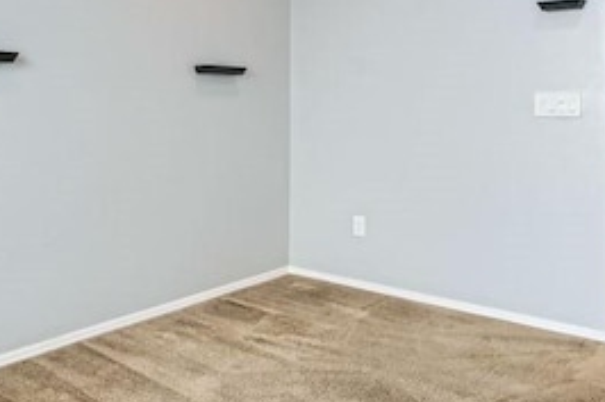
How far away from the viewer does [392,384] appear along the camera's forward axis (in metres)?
2.74

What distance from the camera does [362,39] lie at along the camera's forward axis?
385cm

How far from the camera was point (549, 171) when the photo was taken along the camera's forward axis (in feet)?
11.0

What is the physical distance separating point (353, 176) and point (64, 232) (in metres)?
1.80

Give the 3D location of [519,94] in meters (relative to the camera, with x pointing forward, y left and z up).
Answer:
(3.39, -1.08, 0.56)

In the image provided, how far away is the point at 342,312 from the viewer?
3593mm

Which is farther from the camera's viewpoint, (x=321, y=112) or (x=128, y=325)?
(x=321, y=112)

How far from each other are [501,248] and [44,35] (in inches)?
97.7

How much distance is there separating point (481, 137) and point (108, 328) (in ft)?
6.96

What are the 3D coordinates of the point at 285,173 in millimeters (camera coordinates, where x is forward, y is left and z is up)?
(4217, 125, 191)

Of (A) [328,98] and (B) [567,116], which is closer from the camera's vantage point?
(B) [567,116]

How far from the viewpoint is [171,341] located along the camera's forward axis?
10.1ft

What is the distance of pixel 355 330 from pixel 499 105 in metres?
1.35

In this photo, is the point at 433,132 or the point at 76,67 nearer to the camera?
the point at 76,67

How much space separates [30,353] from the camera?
2.80 meters

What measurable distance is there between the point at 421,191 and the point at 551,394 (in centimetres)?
131

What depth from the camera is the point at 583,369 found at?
3.00 m

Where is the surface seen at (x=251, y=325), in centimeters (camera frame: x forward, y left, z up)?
(333, 27, -60)

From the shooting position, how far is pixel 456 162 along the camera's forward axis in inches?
143

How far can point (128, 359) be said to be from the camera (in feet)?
9.32

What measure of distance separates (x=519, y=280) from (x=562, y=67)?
108cm
